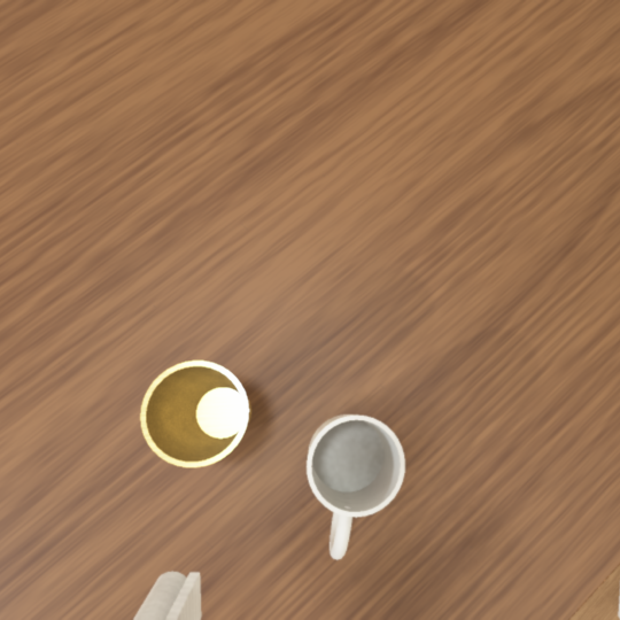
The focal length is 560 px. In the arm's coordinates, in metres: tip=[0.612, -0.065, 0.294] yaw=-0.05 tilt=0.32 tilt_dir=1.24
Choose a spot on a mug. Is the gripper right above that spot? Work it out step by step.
Mug: at (354, 471)
Spot straight below the gripper: (337, 455)
Error right in the image ≈ 0.014 m
Error up in the image ≈ -0.012 m
Image right, in the arm's axes = (cos(yaw), sin(yaw)) = (cos(-0.05), sin(-0.05)) = (0.999, -0.050)
Image up, in the arm's axes = (-sin(yaw), cos(yaw)) = (0.050, 0.999)
Move = error right × image right + error up × image up = 0.014 × (0.999, -0.050) + (-0.012) × (0.050, 0.999) = (0.013, -0.013) m
Target = tip + move = (0.612, -0.065) + (0.013, -0.013) = (0.625, -0.078) m
Length of the move = √(0.013² + (-0.013)²) = 0.018 m
Lined up (within 0.02 m)? 0.018 < 0.02, so yes
